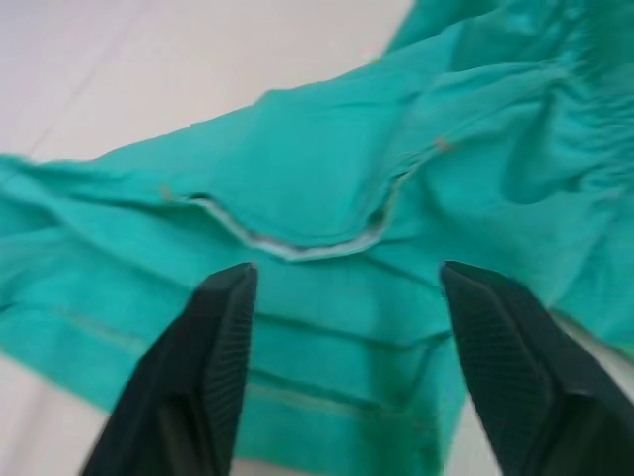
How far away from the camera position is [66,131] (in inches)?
8.36

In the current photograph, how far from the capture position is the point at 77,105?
230mm

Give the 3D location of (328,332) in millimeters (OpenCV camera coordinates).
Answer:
(3, 29, 121)

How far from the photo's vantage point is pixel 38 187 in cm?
15.8

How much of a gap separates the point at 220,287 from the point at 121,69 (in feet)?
0.765

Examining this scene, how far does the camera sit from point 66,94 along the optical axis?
23.7cm

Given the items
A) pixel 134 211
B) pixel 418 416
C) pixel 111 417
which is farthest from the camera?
pixel 134 211

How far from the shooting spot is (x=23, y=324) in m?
0.138

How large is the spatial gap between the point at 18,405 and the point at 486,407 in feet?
0.467

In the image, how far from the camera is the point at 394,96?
0.162 metres

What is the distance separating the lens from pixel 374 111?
15.9cm

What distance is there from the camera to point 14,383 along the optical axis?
0.423 ft

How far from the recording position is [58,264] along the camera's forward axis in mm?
145

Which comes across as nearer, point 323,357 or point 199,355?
point 199,355

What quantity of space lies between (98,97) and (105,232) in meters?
0.133

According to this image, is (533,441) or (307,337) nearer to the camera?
(533,441)

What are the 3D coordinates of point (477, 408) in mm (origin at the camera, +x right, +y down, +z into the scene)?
(33, 34, 79)

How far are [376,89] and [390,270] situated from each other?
84 millimetres

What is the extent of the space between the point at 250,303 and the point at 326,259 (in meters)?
0.044

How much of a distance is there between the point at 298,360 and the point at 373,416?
1.06 inches

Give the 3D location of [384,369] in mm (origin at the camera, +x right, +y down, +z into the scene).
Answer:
(20, 39, 116)

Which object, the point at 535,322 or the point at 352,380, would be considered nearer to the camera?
the point at 535,322

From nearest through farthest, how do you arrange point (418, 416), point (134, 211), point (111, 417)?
1. point (111, 417)
2. point (418, 416)
3. point (134, 211)
